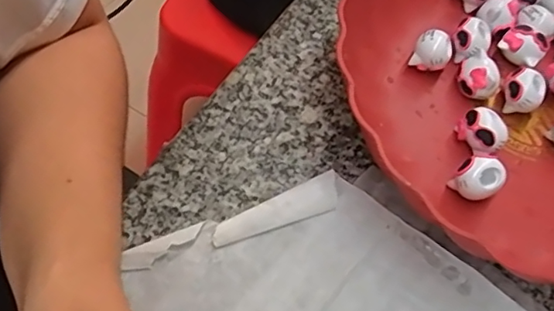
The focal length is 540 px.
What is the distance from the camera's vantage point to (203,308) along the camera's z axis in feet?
0.807

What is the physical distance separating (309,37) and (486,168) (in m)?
0.131

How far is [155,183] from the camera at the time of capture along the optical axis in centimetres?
27.6

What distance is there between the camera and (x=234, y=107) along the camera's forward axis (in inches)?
11.90

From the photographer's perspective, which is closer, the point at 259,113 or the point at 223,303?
the point at 223,303

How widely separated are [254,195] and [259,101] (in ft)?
0.193

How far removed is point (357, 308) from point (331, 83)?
13.1 centimetres

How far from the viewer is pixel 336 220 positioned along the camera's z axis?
27.4cm

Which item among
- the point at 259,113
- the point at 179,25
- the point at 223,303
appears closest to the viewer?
the point at 223,303

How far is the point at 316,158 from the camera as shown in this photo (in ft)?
0.959

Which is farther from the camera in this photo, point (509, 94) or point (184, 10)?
point (184, 10)

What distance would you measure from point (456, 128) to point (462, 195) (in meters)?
0.043

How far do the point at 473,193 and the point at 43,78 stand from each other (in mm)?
227

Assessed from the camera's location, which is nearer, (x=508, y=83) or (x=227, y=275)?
(x=227, y=275)

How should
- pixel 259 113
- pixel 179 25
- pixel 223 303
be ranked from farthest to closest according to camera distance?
pixel 179 25, pixel 259 113, pixel 223 303

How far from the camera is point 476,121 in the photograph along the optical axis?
0.941 ft

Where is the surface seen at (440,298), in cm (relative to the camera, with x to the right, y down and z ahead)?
(7.9, 6.9, 26.0)

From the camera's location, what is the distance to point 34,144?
0.776 ft

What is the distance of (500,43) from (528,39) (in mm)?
15

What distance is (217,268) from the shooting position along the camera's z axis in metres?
0.256

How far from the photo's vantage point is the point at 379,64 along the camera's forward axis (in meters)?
0.324

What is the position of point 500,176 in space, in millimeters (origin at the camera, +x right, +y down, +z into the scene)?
(114, 10, 274)

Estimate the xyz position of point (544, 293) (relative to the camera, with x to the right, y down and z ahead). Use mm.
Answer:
(133, 69, 268)
